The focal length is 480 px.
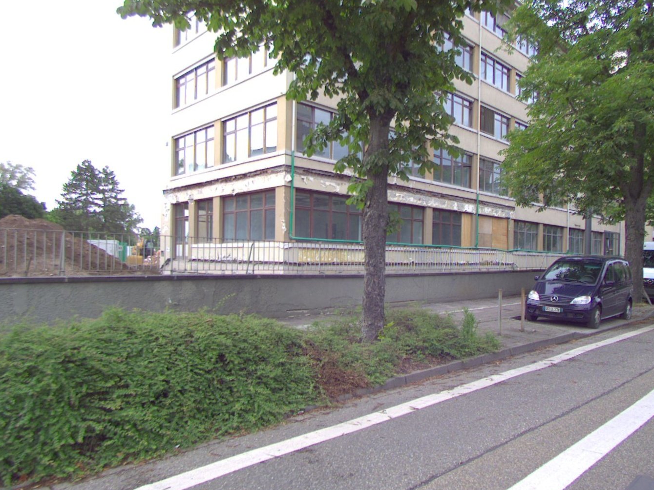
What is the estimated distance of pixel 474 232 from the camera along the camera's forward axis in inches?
1383

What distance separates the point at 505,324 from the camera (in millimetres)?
11297

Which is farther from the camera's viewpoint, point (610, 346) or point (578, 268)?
point (578, 268)

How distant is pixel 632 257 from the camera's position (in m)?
16.6

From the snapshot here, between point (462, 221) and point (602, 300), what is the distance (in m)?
22.6

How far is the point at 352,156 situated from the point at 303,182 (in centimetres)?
1605

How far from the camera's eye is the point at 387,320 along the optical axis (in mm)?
7595

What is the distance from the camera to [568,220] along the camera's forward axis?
156ft

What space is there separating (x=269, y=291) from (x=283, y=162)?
12904 millimetres

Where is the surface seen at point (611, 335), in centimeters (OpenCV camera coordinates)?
(624, 190, 1073)

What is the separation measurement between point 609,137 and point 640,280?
18.6 feet

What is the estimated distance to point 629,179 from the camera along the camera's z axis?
53.4 feet

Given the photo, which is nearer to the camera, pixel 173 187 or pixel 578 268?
pixel 578 268

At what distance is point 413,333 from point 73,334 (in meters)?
4.85

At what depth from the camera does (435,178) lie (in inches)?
1258

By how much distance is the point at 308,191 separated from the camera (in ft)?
79.3

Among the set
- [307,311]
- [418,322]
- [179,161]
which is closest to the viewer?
[418,322]

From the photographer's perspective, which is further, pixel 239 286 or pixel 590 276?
pixel 590 276

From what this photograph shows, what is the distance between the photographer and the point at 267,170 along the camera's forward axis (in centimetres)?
2395

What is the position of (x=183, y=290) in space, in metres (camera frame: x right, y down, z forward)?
(-2.81, 0.85, 9.43)

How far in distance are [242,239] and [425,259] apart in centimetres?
1144

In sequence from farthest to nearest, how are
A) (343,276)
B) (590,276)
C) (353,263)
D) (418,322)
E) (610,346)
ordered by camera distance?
(353,263) → (590,276) → (343,276) → (610,346) → (418,322)

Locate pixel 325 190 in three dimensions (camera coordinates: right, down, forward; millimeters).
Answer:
(-86, -2654, 24678)
